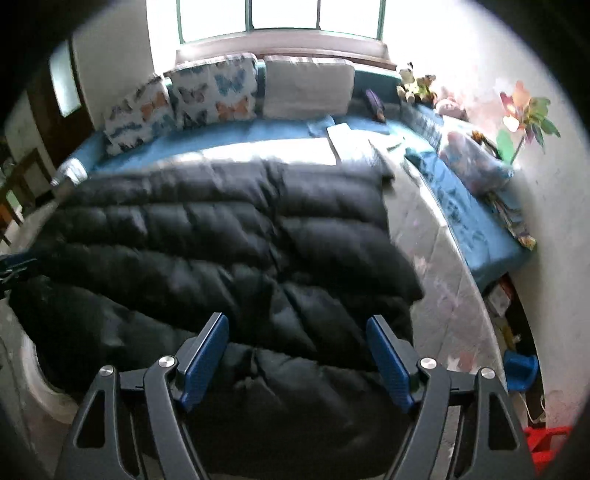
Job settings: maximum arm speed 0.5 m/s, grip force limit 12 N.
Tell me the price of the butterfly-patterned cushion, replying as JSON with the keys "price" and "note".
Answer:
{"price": null, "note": "The photo can't show what the cushion cost."}
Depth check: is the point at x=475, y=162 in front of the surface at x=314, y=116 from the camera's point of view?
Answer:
Yes.
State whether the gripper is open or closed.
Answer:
It is open.
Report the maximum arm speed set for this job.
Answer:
0.5 m/s
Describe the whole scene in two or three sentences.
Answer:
A black, puffy quilted item is spread out over a large surface in front of the camera, with a two-fingered gripper reaching in from the bottom. Behind it, a blue-covered seat runs under a window and along the right side, with cushions and soft toys on it. A flower decoration is on the pale wall at the right.
